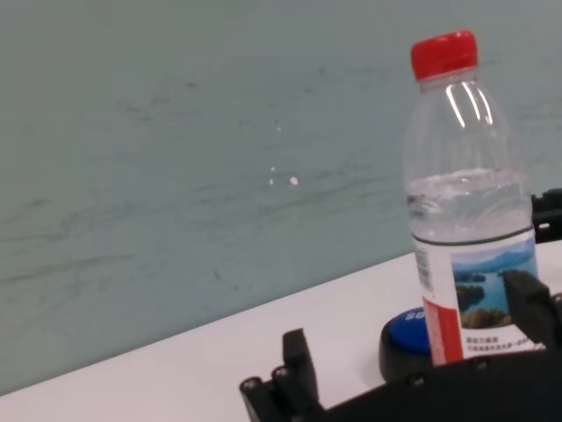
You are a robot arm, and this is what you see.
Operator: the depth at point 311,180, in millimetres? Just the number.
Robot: 583
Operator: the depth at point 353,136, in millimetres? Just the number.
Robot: 596
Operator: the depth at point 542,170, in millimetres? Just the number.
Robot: 716
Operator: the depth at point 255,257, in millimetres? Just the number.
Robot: 569
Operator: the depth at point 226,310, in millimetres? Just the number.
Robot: 565
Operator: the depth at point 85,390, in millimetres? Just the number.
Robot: 464
